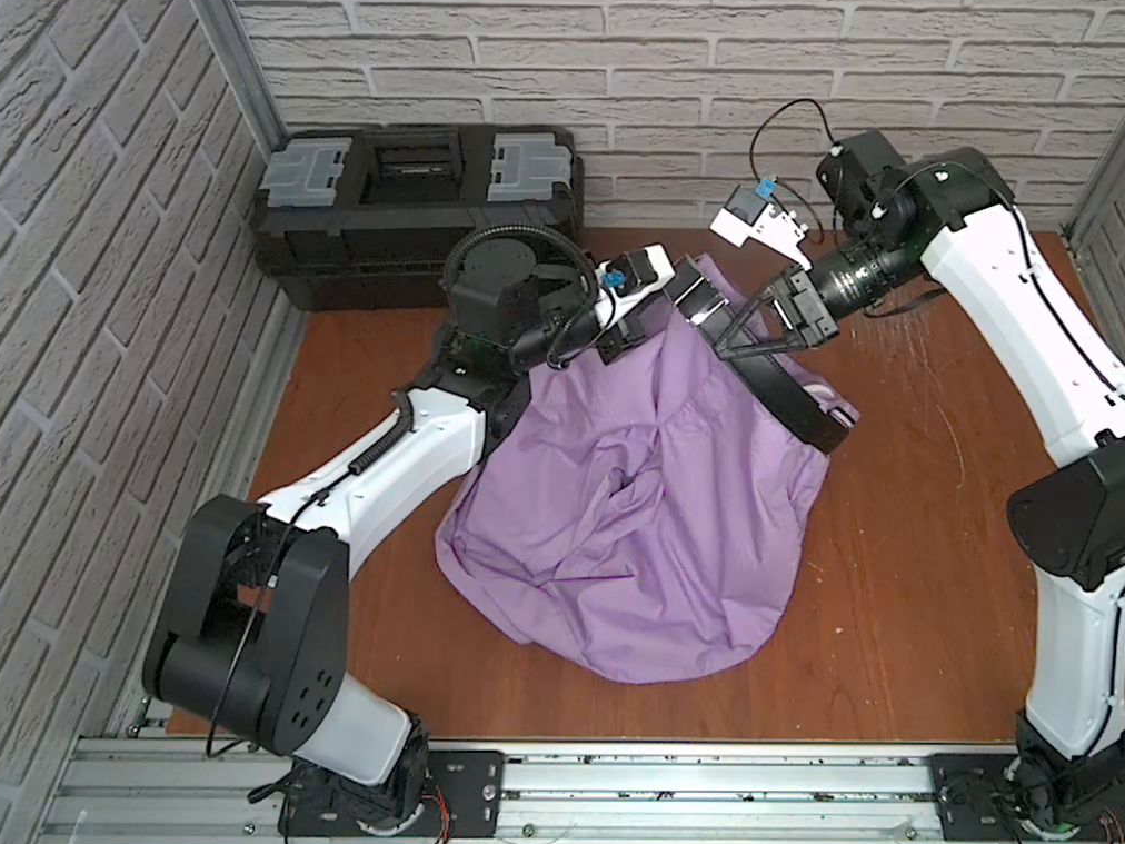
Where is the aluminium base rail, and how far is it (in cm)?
(565, 828), 74.1 cm
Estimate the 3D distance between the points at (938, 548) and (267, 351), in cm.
92.3
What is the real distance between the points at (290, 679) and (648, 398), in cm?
46.3
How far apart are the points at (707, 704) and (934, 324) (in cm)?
59.0
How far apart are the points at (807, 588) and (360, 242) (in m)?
0.678
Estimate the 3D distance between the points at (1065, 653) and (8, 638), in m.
0.871
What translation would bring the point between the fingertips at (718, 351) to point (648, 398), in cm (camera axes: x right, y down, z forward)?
-6.3, 5.7, 13.6
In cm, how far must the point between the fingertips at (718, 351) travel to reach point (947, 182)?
23.8
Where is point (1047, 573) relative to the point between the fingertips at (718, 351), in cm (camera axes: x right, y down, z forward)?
21.9, 14.6, -14.5
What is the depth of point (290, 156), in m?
1.063
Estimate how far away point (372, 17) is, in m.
1.014
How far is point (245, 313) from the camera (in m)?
1.095
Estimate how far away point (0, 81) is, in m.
0.664
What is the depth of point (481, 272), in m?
0.640
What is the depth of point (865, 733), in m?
0.800
